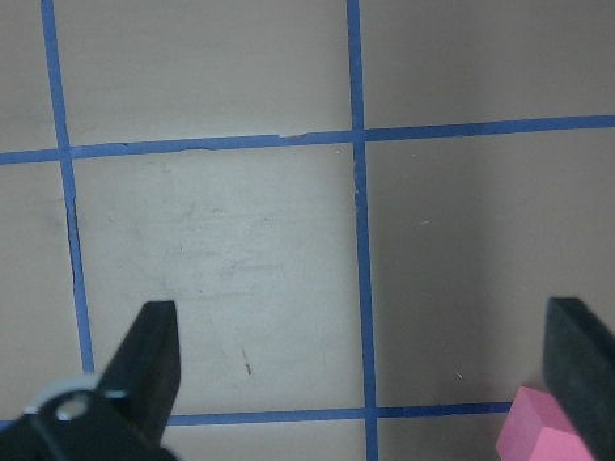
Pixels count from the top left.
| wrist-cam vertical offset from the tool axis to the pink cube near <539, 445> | Down: 0.227m. |
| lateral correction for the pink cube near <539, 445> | Right: 0.147m. |
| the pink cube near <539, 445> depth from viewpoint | 0.452m. |
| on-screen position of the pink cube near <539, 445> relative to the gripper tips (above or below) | Below. |
